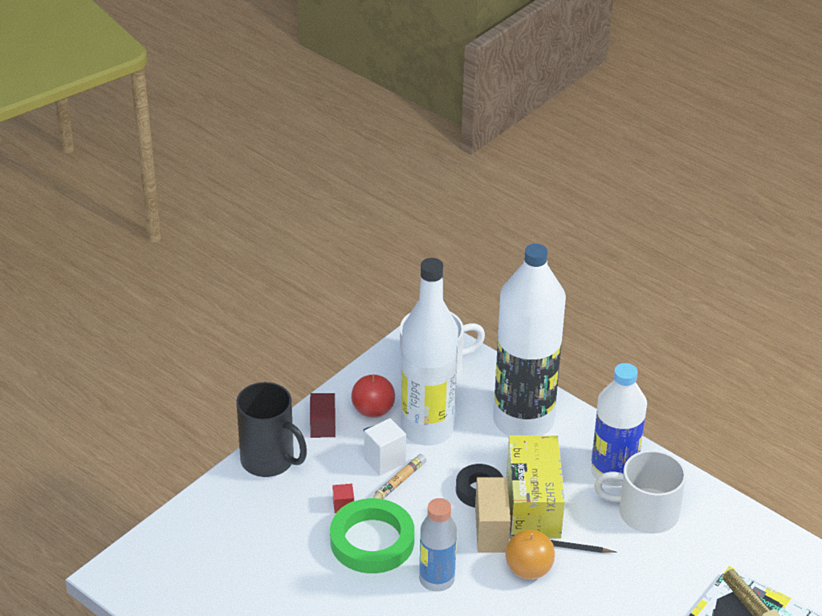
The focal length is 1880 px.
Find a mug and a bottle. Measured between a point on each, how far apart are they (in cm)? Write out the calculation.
Mug: pixel (648, 491), depth ≈ 258.2 cm
Bottle: pixel (437, 547), depth ≈ 239.1 cm
Offset in the image plane ≈ 29.6 cm
Depth offset = 258.2 - 239.1 = 19.1 cm
Straight-line distance = sqrt(offset in the image plane^2 + depth offset^2) = sqrt(29.6^2 + 19.1^2) = 35.2 cm
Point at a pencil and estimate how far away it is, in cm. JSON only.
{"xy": [581, 547], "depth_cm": 250.0}
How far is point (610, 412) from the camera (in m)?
2.511
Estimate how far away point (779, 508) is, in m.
3.386
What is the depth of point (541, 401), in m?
2.615
